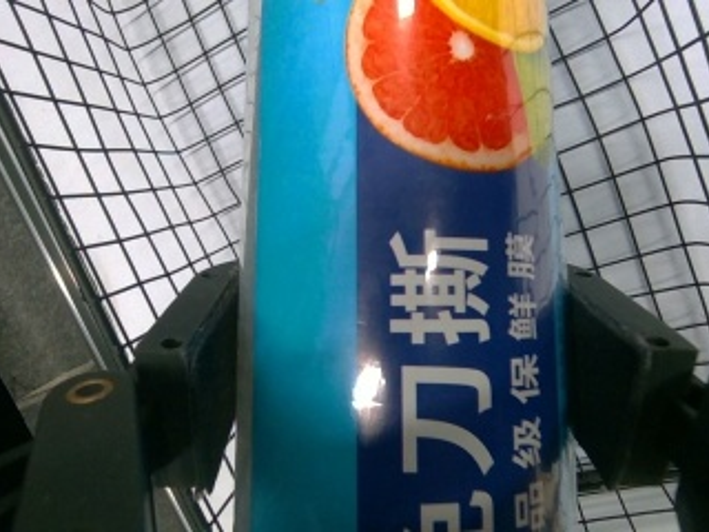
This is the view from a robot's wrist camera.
- Tell me how far into the scene point (275, 267) sits, measured from the camera. (in millimeters)
- around 70mm
- Report the depth value at point (603, 74). (in millimeters)
- around 144mm
- How far is point (371, 428) from point (486, 275), in millimeters?
- around 26mm
- Report the depth value at point (213, 65). (in millimeters)
- around 171mm
- Give me the depth of point (371, 428). (in millimeters)
- around 64mm
- Is it more than 200mm from the camera to point (375, 495)? Return a boolean.
- false
- how about point (402, 371), is it farther than 97mm from the camera
Return a boolean.
- false
- how far is point (213, 65) from point (275, 267) in real life
(in millimeters)
- around 129mm
